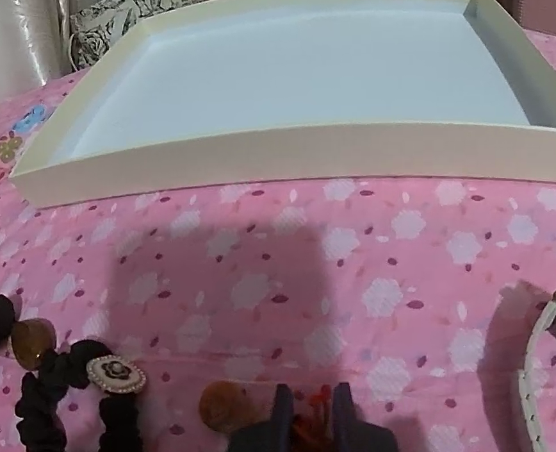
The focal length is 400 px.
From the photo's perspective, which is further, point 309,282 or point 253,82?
point 253,82

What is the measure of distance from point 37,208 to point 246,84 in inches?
6.56

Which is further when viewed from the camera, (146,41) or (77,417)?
(146,41)

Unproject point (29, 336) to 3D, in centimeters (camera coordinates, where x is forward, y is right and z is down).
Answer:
(16.1, -12.3, 4.8)

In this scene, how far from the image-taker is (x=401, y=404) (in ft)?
0.378

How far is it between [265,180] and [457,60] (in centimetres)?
17.5

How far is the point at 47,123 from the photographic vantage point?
24.3 centimetres

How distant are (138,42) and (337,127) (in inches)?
11.38

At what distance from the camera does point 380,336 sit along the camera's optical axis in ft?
0.437

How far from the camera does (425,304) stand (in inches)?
5.42

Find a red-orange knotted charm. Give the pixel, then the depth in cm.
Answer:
[313, 435], 11.0 cm

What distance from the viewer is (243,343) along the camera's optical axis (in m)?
0.143

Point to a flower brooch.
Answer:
(98, 416)

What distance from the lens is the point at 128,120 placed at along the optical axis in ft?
0.907

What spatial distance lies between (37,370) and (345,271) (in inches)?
5.90

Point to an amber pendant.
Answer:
[223, 406]

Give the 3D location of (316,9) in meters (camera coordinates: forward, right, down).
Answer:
(0.332, 0.031, -0.206)

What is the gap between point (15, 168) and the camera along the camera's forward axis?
213 mm

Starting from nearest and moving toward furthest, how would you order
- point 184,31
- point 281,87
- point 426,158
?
point 426,158
point 281,87
point 184,31

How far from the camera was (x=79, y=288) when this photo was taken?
0.590 ft
